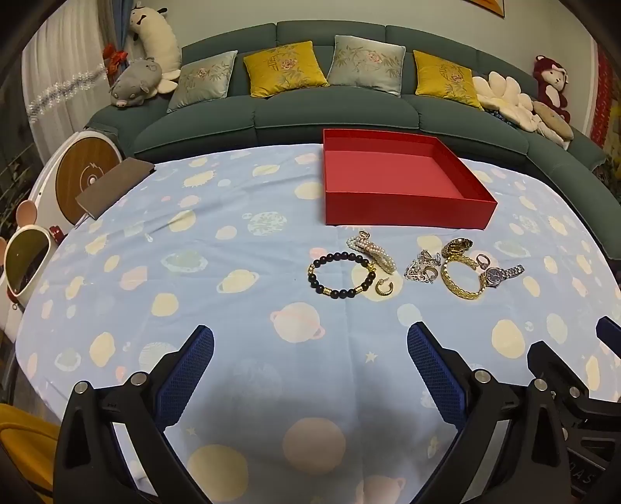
Quick check: how far is point column 241, row 395 from point column 201, row 184, in m?

Approx. 0.365 m.

Say whether point column 293, row 437 is located less than 0.066 m from the camera that shot this.

No.

Range to point column 350, row 110, in m?

Approx. 0.836 m.

Find the distance between point column 174, row 387 and the camera. Measure in m.

Approx. 0.067 m.

Which of point column 378, row 450 and point column 292, row 178 is at the front, depth-wise?

Point column 378, row 450.

Quick check: how far is point column 174, row 387 from point column 293, row 437, in m?

Approx. 0.122 m.

Estimate depth: point column 241, row 395. Measure in m.

Approx. 0.167 m.

Give me the range from the camera to point column 201, row 184. Measure in m.

Approx. 0.392 m.

